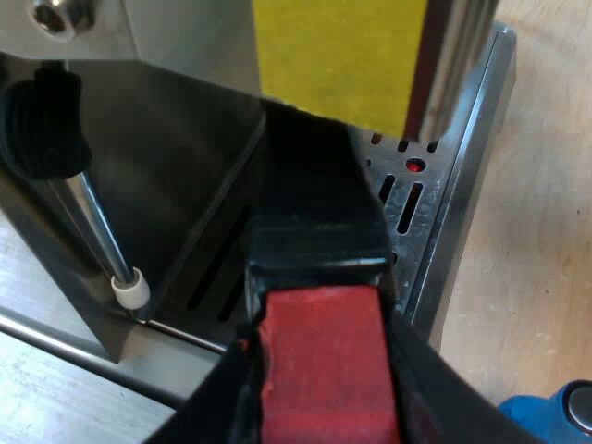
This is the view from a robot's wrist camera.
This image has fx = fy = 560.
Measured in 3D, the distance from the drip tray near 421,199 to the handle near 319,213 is 208 mm.
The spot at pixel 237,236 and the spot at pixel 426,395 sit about 207 mm from each other.
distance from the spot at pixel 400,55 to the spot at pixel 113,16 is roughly 49 mm
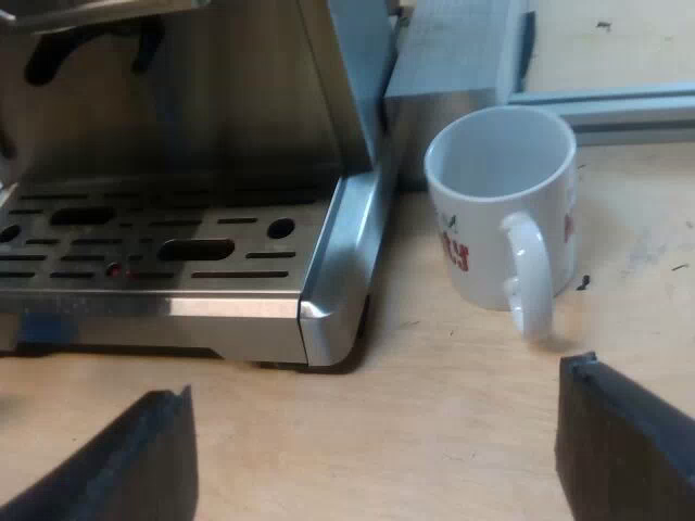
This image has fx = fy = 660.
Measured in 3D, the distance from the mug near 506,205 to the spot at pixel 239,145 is 208 mm.
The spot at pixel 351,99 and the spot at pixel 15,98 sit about 244 mm from each other.
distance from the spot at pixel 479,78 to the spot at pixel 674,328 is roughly 200 mm
